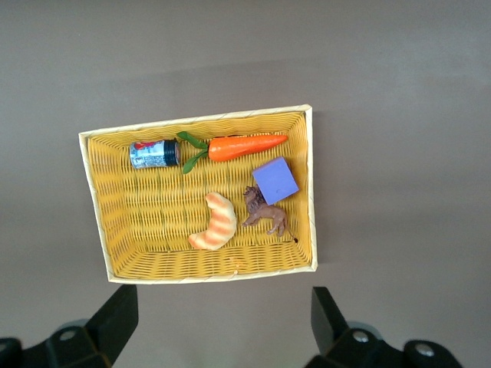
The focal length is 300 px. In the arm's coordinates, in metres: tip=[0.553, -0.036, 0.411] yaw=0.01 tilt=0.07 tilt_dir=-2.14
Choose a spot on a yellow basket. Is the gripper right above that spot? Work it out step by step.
Yellow basket: at (201, 121)
Spot straight below the gripper: (247, 180)
Gap right in the picture ~ -0.072 m
Gap up in the picture ~ 0.107 m
Picture right, in the arm's axes = (cos(yaw), sin(yaw)) = (cos(0.01), sin(0.01)) = (1.000, 0.010)
Picture up, in the arm's axes = (-sin(yaw), cos(yaw)) = (-0.010, 1.000)
Move = gap right * picture right + gap up * picture up = -0.072 * (1.000, 0.010) + 0.107 * (-0.010, 1.000) = (-0.073, 0.106) m
Goal = tip + move = (0.553, -0.036) + (-0.073, 0.106) = (0.480, 0.070) m
Distance to move = sqrt((-0.073)**2 + 0.106**2) = 0.129 m
Lined up (within 0.02 m)? 0.129 >= 0.02, so no
